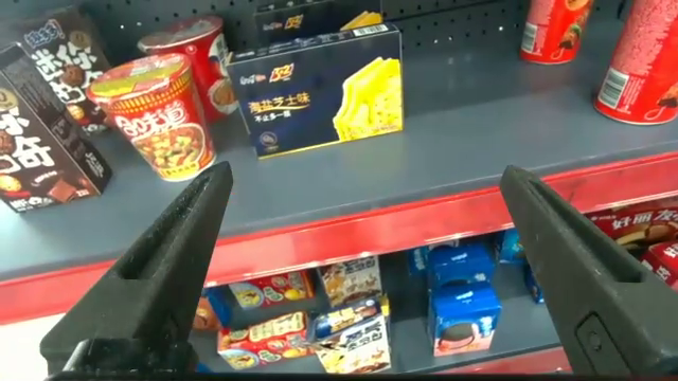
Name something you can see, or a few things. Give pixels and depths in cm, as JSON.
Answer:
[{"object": "navy box", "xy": [316, 87], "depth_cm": 32.1}, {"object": "noodle cup", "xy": [159, 111], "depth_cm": 29.8}]

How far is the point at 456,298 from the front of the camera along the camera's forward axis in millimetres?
523

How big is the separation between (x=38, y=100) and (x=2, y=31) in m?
0.146

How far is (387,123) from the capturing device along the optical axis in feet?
1.189

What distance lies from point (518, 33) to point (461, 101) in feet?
0.713

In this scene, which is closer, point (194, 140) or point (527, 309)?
point (194, 140)

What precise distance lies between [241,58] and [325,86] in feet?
0.256

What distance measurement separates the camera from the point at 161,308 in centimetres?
7.2

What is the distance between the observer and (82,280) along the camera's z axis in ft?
0.947

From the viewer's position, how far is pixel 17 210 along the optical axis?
1.138 feet

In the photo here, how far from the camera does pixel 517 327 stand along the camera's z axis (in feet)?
1.986

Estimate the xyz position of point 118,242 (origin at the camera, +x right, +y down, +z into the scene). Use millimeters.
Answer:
(-194, 39, 301)

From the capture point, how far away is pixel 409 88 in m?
0.445

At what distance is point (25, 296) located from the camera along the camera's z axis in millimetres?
288

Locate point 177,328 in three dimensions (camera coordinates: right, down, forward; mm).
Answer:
(-38, 30, 80)

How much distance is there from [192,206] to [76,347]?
0.146ft

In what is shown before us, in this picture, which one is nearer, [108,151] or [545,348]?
[108,151]
